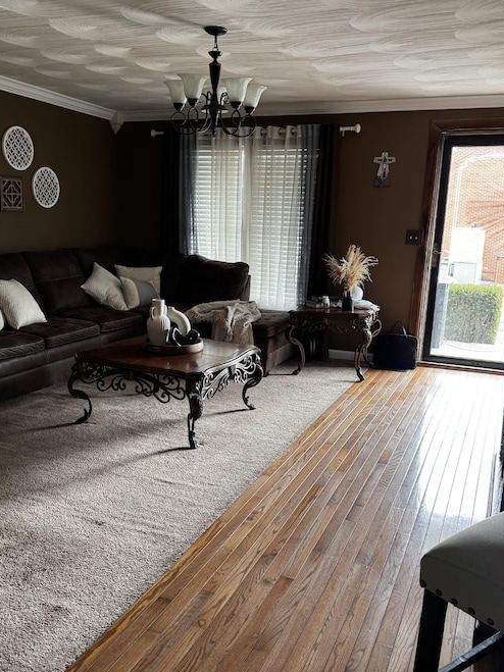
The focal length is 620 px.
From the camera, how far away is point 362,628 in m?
2.18

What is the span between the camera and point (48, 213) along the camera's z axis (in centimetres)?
623

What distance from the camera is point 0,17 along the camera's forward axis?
3.60 metres

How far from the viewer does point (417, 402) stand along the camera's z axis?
5013mm

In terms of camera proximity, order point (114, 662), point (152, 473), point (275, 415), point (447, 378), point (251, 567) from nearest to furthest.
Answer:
1. point (114, 662)
2. point (251, 567)
3. point (152, 473)
4. point (275, 415)
5. point (447, 378)

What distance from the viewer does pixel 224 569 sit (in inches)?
98.5

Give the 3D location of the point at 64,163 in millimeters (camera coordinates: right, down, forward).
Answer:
(-1919, -1765, 6398)

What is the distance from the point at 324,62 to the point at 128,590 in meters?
3.74

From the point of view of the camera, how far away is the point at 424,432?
428 cm

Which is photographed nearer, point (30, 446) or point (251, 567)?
point (251, 567)

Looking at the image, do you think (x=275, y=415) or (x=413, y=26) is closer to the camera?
(x=413, y=26)

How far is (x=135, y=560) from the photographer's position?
99.7 inches

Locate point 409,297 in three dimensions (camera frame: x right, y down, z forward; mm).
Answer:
(1544, -377, 6197)

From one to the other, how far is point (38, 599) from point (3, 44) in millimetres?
3653

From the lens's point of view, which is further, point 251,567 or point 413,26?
point 413,26

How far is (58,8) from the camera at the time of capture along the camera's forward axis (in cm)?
338

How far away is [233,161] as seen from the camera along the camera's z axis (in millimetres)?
6566

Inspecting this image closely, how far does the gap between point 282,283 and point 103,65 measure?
108 inches

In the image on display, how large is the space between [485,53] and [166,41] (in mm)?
2042

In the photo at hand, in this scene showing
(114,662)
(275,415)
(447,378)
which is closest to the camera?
(114,662)

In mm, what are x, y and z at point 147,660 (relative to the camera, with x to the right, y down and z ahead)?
(-336, 1043, 1968)

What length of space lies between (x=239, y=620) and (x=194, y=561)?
0.42m

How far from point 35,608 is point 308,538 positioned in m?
1.19
